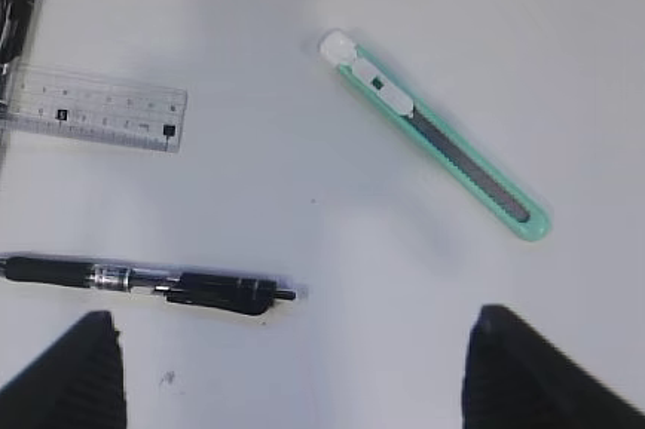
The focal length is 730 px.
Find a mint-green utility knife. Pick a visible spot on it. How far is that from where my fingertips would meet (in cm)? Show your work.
Where the fingertips would meet: at (288, 329), depth: about 12.1 cm
Mint-green utility knife: at (357, 64), depth: about 32.3 cm
Ahead = object depth - fingertip depth = 32.3 - 12.1 = 20.2 cm
Right of the fingertips: about 2.8 cm
Down from the fingertips: about -7.5 cm
Straight-line distance = sqrt(ahead^2 + right^2 + down^2) = sqrt(20.2^2 + 2.8^2 + (-7.5)^2) = 21.7 cm
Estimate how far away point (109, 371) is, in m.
0.110
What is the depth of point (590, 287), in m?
0.316
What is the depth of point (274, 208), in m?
0.333
